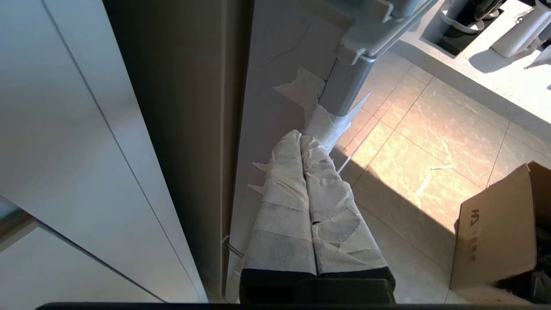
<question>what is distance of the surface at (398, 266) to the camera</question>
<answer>around 119.8 cm</answer>
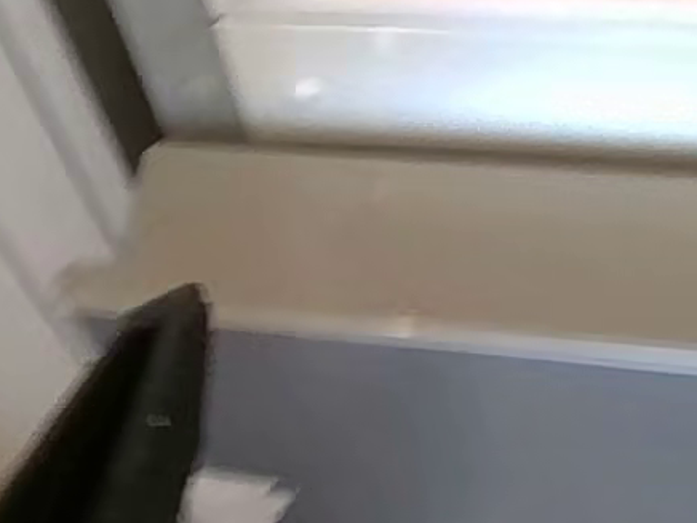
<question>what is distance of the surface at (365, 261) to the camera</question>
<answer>around 26.8 cm</answer>
